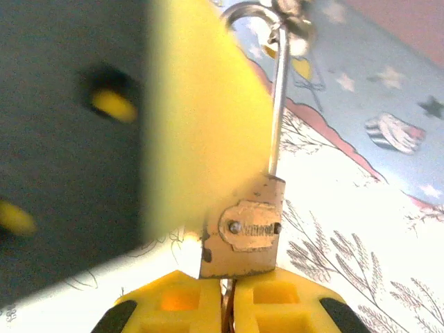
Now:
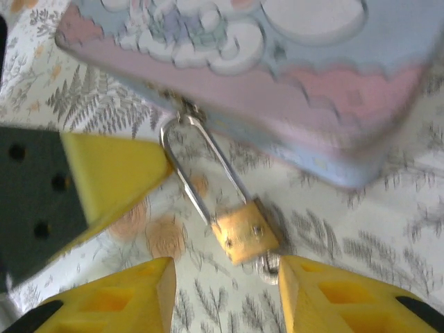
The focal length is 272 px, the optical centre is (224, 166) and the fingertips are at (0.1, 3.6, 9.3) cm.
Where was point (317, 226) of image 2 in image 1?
[362, 256]
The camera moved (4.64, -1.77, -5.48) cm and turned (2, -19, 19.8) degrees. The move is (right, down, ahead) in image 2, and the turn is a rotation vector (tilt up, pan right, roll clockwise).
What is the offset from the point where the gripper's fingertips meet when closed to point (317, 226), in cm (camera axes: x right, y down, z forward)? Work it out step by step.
Same point in image 1: (362, 256)
Lens distortion: small
With the camera's turn undone = (362, 256) rotated by (-2, 19, -19.8) degrees = (541, 208)
Shift in x = 541 - 317 = 224 px
Pixels from centre = 541 - 224 = 317 px
Depth = (focal length × move right - pixels from centre × move ahead) / shift = (272 × 4.64 - 317 × (-5.48)) / 224 = (1262.08 - (-1737.16)) / 224 = 2999.24 / 224 = 13.4 cm
Right of the camera = (x - centre x) × depth / focal length = (317 - 224) × 13.4 / 272 = 4.6 cm
Down from the camera = (y - centre y) × depth / focal length = (226 - 166) × 13.4 / 272 = 3.0 cm
From the fingertips = (right, down, depth) - fingertips = (4.6, 3.0, 13.4) - (0.1, 3.6, 9.3) = (4.5, -0.6, 4.1) cm
Between the fingers? no
